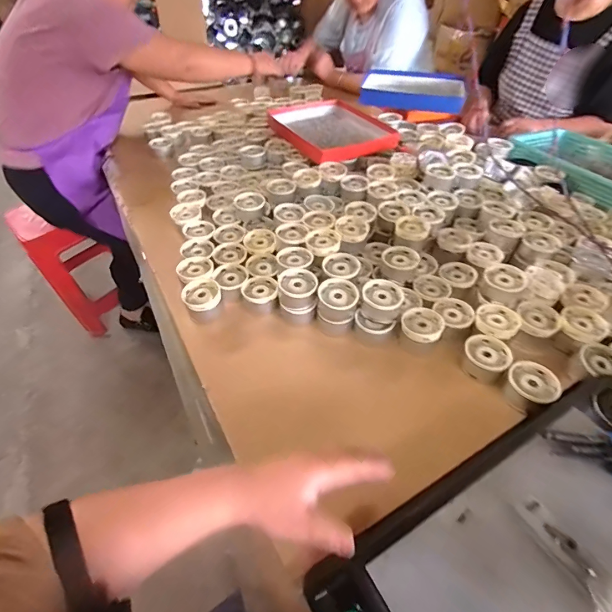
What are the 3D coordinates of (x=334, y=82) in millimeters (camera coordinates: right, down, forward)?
(135, -1053, 1739)

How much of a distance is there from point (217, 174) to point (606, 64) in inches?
50.04

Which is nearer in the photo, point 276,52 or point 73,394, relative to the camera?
point 73,394

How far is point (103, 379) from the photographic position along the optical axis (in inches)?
57.20

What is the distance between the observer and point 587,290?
0.691 m

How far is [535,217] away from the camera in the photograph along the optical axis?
0.816 meters

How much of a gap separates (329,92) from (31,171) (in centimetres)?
130.3

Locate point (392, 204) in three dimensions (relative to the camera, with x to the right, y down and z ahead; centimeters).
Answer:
(19.6, -23.0, 83.1)

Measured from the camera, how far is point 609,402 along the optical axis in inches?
18.67

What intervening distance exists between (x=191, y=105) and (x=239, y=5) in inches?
35.46

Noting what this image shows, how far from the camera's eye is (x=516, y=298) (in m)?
0.662

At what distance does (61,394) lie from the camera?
141.2cm

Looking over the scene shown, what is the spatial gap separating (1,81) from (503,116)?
5.608ft

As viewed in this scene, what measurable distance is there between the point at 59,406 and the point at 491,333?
1.469 m

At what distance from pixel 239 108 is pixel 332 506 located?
1370mm

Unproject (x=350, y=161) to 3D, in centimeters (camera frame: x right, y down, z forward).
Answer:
(11.8, -38.7, 98.2)

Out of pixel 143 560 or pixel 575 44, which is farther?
pixel 575 44

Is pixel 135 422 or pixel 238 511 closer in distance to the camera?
pixel 238 511

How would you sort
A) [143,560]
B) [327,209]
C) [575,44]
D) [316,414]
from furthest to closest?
[575,44] → [327,209] → [316,414] → [143,560]

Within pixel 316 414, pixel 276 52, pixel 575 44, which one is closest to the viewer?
pixel 316 414

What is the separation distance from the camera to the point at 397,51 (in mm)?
1512

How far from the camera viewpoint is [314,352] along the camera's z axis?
62.2 centimetres

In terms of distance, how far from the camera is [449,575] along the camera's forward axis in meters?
0.355
